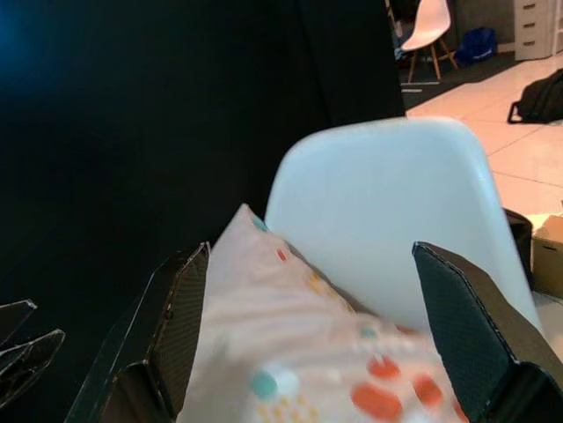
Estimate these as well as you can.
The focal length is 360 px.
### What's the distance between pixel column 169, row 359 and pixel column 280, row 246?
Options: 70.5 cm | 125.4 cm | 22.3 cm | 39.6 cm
39.6 cm

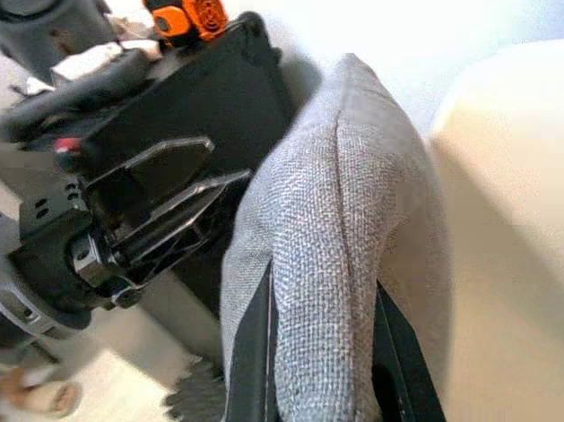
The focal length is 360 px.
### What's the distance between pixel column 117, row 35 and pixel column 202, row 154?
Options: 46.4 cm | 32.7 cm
46.4 cm

